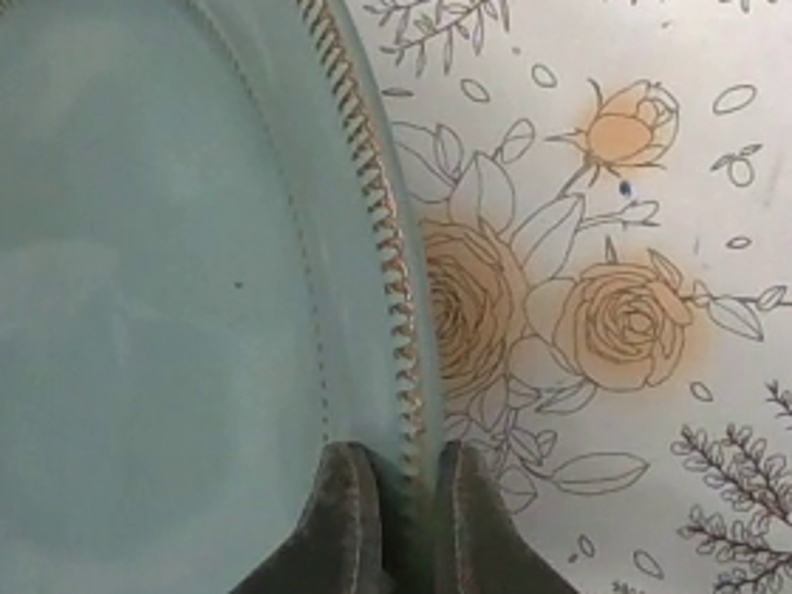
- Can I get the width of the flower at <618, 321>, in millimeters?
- ~28 mm
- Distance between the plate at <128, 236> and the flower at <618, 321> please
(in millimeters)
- ~97 mm
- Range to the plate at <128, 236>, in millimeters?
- ~203 mm
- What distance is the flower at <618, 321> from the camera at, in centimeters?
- ~22.5 cm
